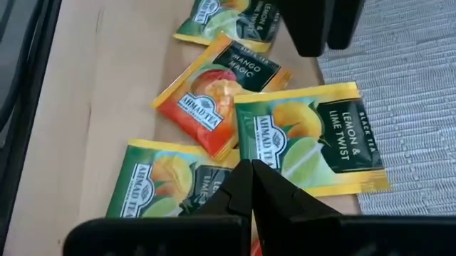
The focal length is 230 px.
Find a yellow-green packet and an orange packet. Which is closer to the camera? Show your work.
Yellow-green packet: pixel (304, 130), depth ≈ 13.5 cm
Orange packet: pixel (230, 72), depth ≈ 16.1 cm
Depths: 13.5 < 16.1
Closer to the camera: yellow-green packet
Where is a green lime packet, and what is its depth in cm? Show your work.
Location: (246, 18)
Edge pixels: (189, 16), (277, 28)
Size in pixels = √((277 − 189)² + (28 − 16)²) = 89 px
Real size ≈ 7.2 cm
Distance from the camera = focal length × real size / size in pixels = 230 × 7.2 / 89 = 18.6 cm
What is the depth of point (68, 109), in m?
0.181
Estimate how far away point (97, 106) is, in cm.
17.6
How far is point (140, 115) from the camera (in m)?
0.166
